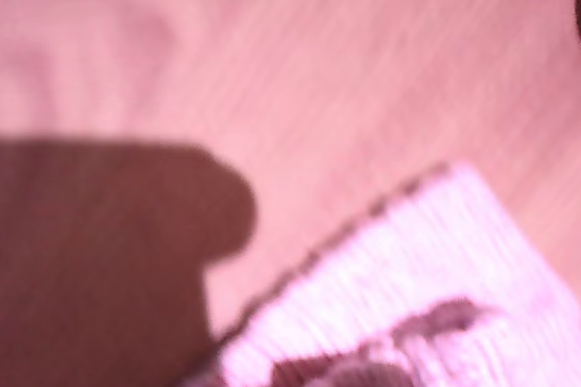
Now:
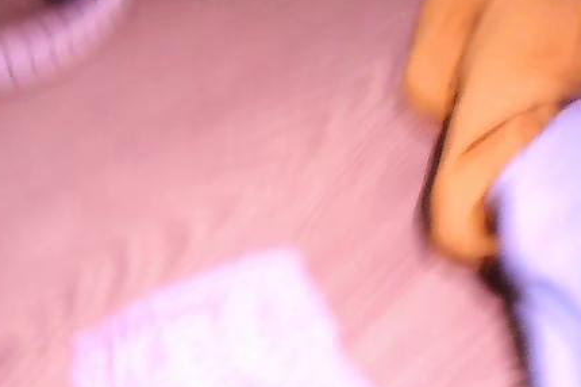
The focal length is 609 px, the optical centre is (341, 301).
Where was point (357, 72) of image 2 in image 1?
out of view
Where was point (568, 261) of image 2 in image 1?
out of view
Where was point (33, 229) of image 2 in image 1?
out of view
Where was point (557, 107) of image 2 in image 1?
out of view
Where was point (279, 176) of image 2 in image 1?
out of view
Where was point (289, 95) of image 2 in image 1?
out of view
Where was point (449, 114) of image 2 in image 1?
out of view
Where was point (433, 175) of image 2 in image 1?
out of view
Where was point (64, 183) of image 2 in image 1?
out of view
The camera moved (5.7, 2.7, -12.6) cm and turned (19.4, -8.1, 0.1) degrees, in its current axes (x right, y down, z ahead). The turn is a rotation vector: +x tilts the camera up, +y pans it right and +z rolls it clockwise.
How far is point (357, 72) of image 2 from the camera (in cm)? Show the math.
In image 1: out of view, so can't triangulate
Depth ~ 35.5 cm
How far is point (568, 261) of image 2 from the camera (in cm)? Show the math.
In image 1: out of view, so can't triangulate
Depth ~ 25.4 cm
